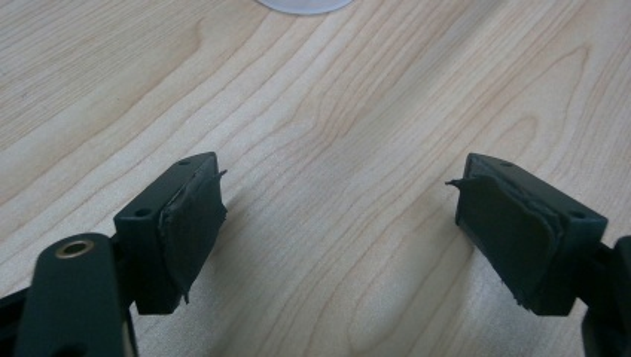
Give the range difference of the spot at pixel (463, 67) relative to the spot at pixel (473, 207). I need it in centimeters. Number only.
4.7
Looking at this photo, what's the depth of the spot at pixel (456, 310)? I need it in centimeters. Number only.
9.0
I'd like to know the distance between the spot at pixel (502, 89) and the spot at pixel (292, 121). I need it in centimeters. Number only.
8.2
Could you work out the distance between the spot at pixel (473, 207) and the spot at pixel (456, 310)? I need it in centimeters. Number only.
3.1
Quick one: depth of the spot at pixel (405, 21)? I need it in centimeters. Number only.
13.9
